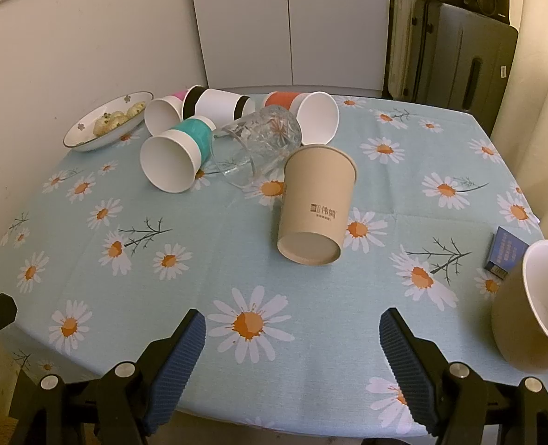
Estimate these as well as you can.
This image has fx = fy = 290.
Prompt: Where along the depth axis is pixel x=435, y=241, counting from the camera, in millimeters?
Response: ~239 mm

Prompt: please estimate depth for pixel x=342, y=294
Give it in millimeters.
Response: ~215 mm

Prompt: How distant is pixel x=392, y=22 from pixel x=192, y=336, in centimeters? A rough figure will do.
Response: ~153 cm

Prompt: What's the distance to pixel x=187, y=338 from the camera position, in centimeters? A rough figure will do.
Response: ~9 cm

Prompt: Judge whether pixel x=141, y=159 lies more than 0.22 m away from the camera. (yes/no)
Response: yes

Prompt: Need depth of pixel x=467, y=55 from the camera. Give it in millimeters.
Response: ~697 mm

